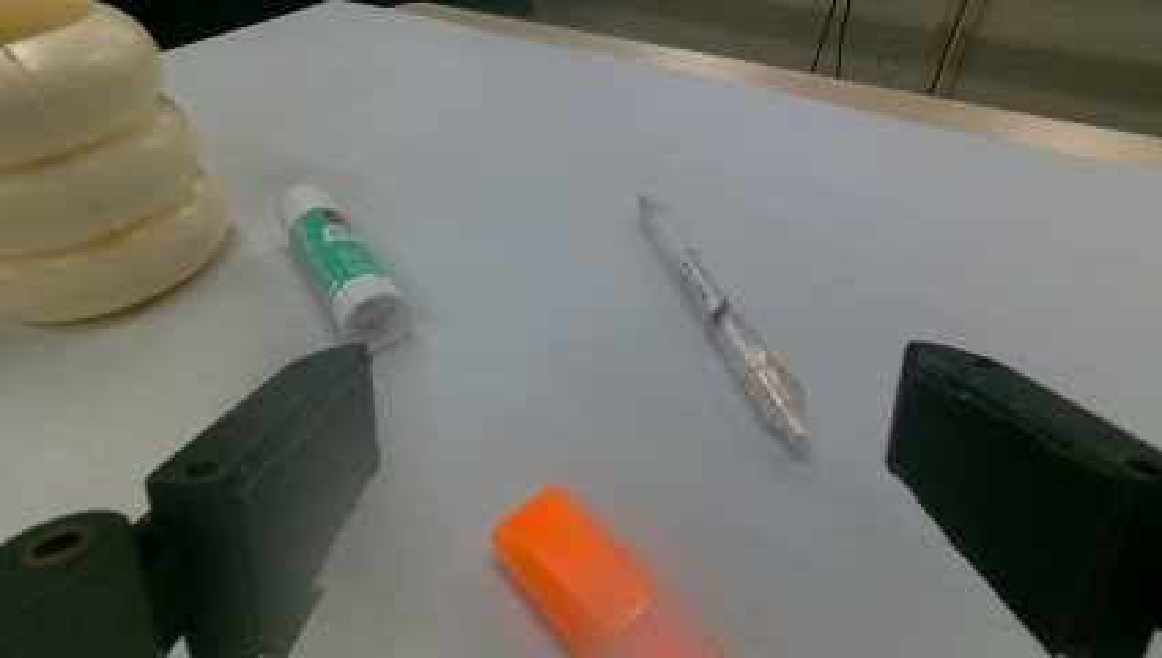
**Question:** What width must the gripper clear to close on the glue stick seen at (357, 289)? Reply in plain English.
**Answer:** Measured across, the glue stick seen at (357, 289) comes to 0.022m.

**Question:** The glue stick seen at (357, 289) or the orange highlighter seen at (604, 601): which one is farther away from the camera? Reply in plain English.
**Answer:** As for the glue stick seen at (357, 289) and the orange highlighter seen at (604, 601), the farther away is the glue stick.

